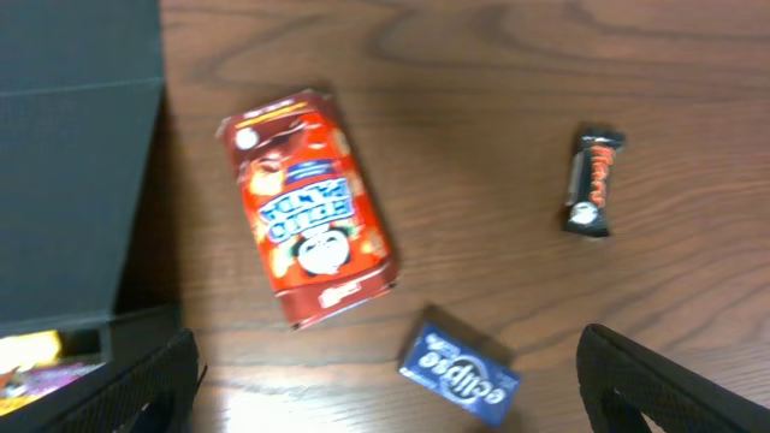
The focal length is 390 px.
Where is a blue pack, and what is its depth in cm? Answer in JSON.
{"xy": [461, 374], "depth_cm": 26.3}
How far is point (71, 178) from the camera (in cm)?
25.2
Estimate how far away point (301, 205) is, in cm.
24.8
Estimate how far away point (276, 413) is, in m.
0.275
